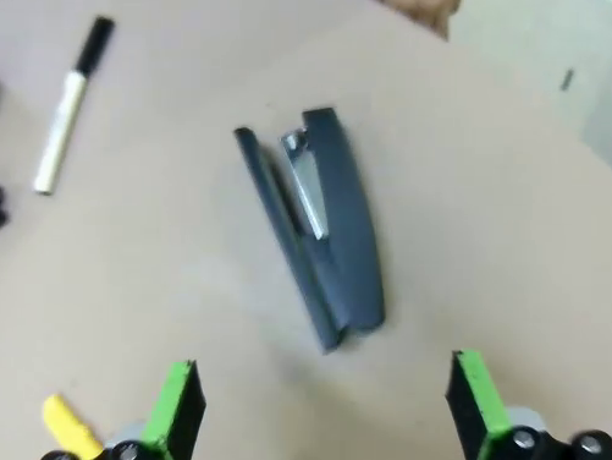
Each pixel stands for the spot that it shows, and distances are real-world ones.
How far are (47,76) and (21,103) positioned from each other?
3.1 centimetres

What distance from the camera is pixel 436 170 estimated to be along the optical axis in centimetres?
23.6

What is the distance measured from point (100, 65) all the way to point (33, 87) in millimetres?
68

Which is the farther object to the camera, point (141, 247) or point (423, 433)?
point (141, 247)

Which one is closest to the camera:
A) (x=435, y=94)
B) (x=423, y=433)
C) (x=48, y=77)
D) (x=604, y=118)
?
(x=423, y=433)

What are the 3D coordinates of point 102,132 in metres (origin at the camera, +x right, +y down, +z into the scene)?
(-0.137, -0.067, 0.275)

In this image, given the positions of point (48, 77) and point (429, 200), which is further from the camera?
point (48, 77)

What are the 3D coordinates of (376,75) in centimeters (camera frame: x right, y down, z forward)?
(4.2, -9.2, 25.1)

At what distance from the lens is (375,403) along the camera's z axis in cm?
22.1

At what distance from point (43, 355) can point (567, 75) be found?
1.408m

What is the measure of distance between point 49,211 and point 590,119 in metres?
1.339

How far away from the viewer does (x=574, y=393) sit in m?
0.204

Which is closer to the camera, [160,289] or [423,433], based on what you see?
[423,433]

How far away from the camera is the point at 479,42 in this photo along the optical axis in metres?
1.183

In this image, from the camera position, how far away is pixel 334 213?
21.4cm

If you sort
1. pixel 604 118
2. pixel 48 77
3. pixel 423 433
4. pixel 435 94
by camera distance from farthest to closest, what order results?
pixel 604 118, pixel 48 77, pixel 435 94, pixel 423 433

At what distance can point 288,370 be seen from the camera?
0.231 m

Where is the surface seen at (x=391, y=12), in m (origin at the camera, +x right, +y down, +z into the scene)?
(0.054, -0.138, 0.257)

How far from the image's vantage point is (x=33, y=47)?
305mm

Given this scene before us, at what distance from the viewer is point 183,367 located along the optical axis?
13.2cm

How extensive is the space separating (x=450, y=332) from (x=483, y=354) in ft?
0.072

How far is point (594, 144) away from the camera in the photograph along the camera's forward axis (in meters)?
1.082

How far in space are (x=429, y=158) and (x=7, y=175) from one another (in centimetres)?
29.9
